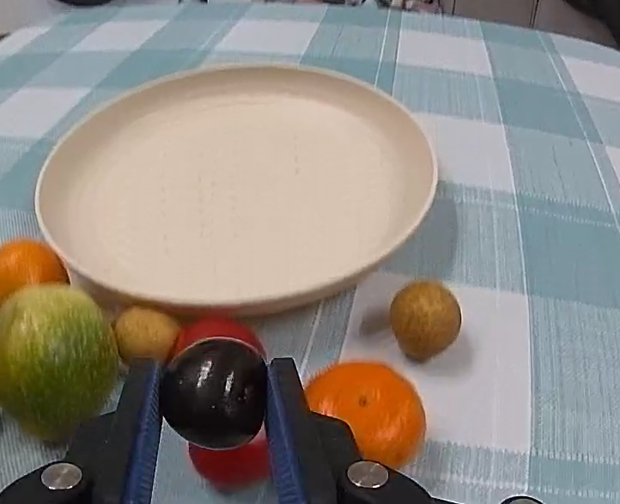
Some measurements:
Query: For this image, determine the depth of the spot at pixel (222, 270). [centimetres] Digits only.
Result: 22.3
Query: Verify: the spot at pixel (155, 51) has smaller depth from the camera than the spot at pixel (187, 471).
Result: no
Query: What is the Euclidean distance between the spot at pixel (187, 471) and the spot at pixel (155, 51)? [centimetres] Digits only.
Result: 35.8
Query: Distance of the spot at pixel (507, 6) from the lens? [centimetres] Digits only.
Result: 97.0
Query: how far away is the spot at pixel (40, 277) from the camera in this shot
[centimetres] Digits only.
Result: 18.3
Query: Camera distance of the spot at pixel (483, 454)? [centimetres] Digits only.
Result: 16.5
